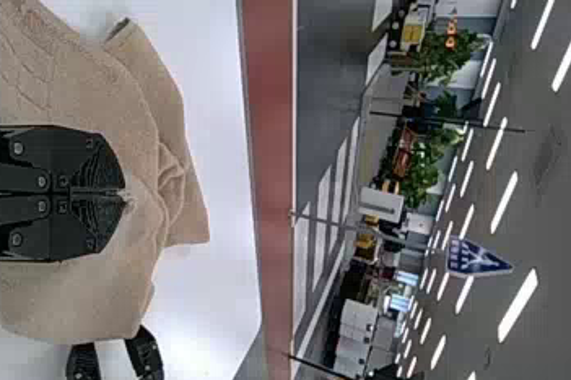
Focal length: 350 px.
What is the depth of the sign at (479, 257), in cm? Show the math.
True size ≈ 42.8 cm
Edges: (448, 257), (498, 257)
Size in pixels = 498 - 448 = 50 px
Depth = focal length × true size / size in pixels = 350 × 42.8 / 50 = 299.6 cm
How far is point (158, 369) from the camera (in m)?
0.445
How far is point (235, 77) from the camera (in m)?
0.595
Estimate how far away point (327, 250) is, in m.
6.388
